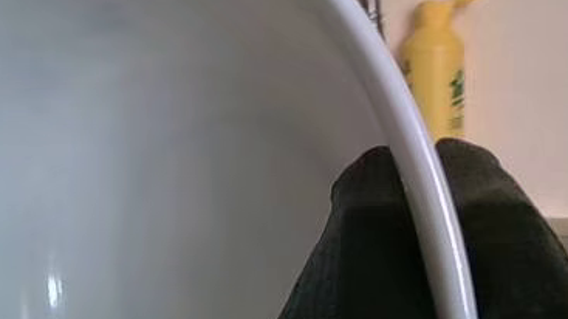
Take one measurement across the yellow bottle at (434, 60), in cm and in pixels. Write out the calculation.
True size: about 5.1 cm
Opposite edges: (401, 56), (464, 65)
Apparent size = sqrt((464 - 401)^2 + (65 - 56)^2) = 64 px
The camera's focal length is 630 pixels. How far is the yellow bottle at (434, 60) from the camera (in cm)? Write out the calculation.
Depth = focal length * true size / apparent size = 630 * 5.1 / 64 = 50.2 cm
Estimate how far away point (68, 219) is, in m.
0.14
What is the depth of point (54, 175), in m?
0.14
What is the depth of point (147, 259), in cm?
13.5
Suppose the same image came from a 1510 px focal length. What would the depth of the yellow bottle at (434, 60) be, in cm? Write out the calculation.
Depth = focal length * true size / apparent size = 1510 * 5.1 / 64 = 120.3 cm
